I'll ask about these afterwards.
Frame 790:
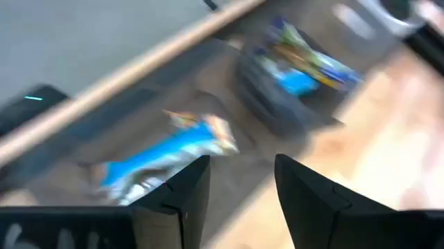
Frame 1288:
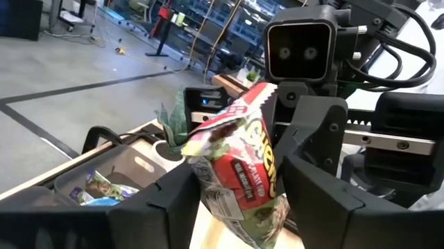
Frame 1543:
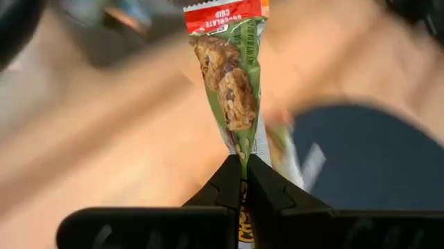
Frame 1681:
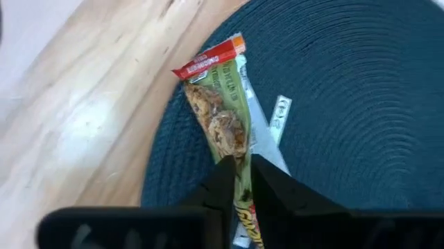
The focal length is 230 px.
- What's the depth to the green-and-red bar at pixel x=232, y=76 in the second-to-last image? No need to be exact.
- 10 cm
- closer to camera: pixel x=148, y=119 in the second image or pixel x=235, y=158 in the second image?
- Pixel x=235, y=158 in the second image
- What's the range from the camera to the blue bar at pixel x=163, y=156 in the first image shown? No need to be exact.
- 20 cm
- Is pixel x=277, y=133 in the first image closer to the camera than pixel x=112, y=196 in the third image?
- No
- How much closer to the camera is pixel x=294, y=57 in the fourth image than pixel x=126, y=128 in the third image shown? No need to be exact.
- 10 cm
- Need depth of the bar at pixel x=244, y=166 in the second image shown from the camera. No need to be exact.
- 8 cm
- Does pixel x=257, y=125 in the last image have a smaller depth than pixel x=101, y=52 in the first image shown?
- Yes
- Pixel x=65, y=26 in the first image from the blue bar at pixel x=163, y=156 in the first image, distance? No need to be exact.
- 140 cm
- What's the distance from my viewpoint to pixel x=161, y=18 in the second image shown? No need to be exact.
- 480 cm
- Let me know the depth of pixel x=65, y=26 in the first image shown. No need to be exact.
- 120 cm
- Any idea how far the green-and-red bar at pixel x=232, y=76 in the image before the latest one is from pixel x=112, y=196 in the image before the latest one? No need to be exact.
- 20 cm
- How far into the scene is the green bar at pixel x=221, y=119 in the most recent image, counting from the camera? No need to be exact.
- 12 cm
